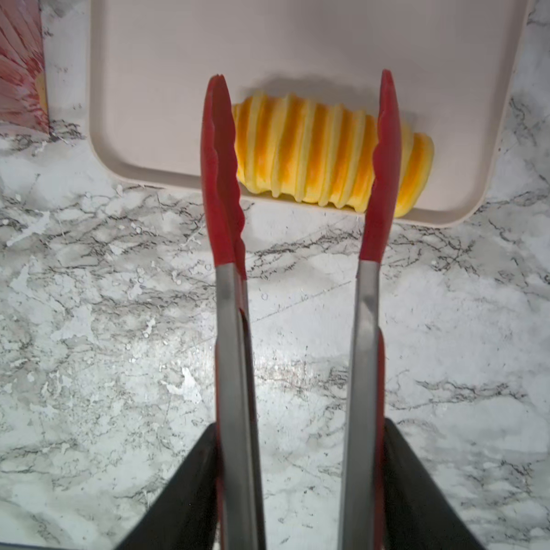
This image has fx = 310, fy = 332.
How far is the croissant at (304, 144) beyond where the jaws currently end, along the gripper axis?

15.3 centimeters

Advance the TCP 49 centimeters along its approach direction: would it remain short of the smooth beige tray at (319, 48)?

No

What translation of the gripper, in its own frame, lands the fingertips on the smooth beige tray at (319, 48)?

Right 1.4 centimeters; up 12.2 centimeters; forward 21.3 centimeters

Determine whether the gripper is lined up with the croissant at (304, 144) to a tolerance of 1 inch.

No

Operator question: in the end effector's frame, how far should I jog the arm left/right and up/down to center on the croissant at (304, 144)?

Right 0.3 centimeters; up 6.5 centimeters

